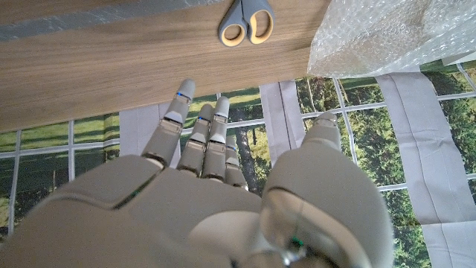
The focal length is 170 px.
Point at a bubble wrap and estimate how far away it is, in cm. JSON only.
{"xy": [381, 36], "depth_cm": 30.5}
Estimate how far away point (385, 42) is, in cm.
30.4
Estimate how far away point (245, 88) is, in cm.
45.5
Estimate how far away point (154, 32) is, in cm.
22.6
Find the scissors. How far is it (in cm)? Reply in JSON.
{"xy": [240, 17], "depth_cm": 21.7}
